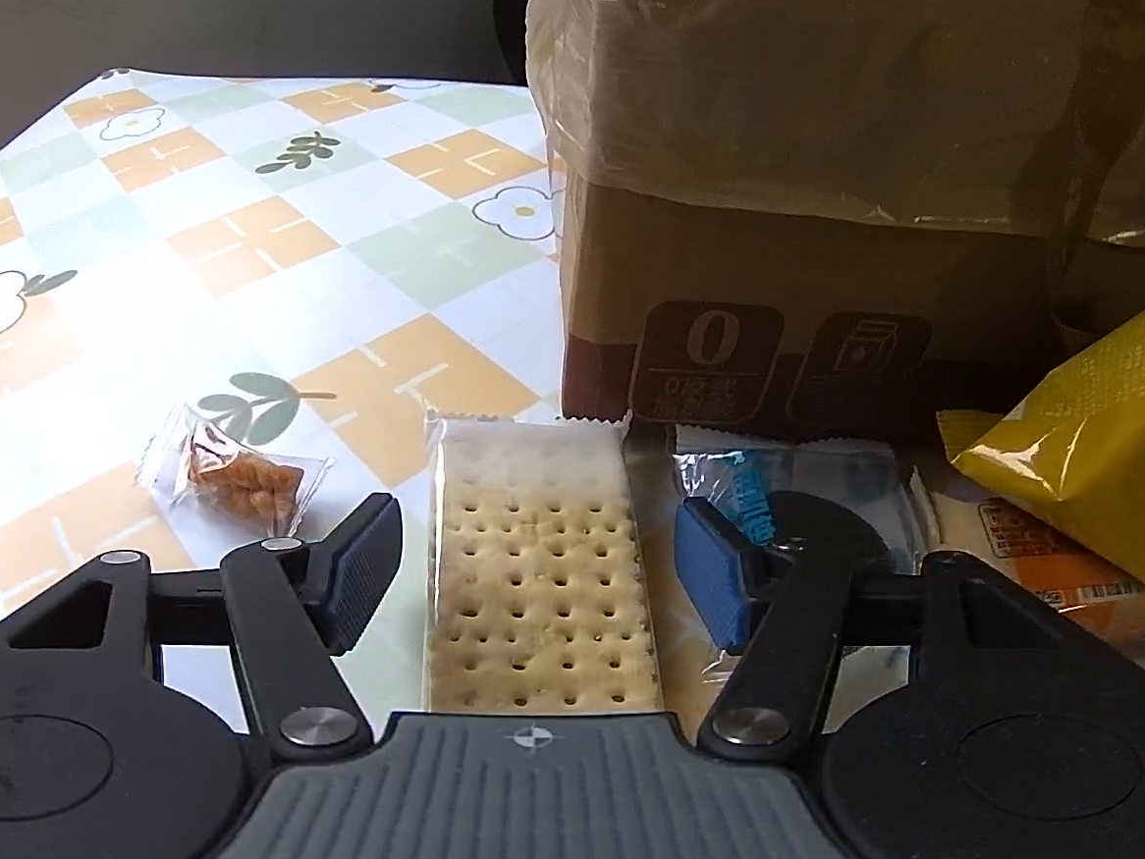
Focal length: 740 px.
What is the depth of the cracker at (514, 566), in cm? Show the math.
True size ≈ 4.4 cm
Endpoints: (430, 564), (642, 569)
Apparent size = √((642 - 430)² + (569 - 564)²) = 212 px
Depth = focal length · true size / apparent size = 740 · 4.4 / 212 = 15.4 cm
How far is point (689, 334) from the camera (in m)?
0.17
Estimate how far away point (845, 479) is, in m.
0.18
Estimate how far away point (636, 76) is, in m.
0.13
